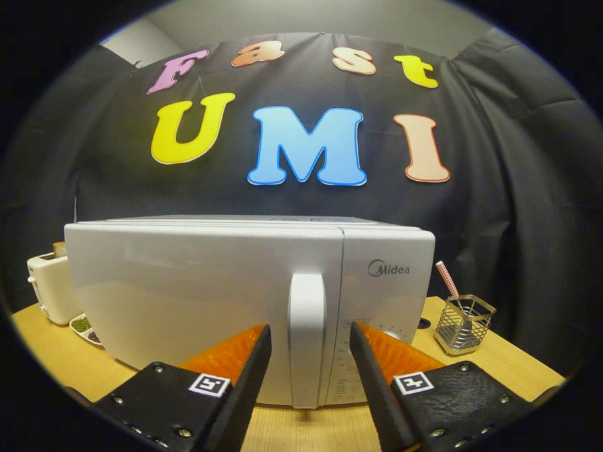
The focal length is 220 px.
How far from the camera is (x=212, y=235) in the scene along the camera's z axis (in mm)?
138

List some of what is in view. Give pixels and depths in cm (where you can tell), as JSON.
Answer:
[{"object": "white toaster", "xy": [49, 285]}, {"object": "white microwave", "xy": [199, 292], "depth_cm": 14.0}, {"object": "wire holder", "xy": [464, 322]}, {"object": "control panel", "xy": [384, 312], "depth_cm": 13.5}, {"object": "wooden table", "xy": [307, 439]}]

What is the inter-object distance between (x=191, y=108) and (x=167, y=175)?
0.980ft

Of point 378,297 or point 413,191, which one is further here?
point 413,191

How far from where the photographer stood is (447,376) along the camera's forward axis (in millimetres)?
53

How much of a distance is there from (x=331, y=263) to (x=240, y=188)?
520 mm

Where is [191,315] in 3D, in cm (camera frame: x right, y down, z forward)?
(-8.7, 7.8, 14.2)

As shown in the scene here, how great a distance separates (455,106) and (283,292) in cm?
92.7

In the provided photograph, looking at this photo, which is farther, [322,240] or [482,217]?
[482,217]

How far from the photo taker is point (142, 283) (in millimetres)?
141

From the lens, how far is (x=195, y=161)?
599 mm

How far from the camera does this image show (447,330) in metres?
0.286

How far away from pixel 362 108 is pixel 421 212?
0.420 metres

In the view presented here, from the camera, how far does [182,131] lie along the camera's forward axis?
0.603 meters

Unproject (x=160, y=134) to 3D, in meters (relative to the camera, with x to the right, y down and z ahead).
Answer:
(-0.509, -0.388, 0.604)

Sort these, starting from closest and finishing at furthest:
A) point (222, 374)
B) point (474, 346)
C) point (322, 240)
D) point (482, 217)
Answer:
point (222, 374) < point (322, 240) < point (474, 346) < point (482, 217)

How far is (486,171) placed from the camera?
0.515 m

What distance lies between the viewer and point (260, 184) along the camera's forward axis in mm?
593
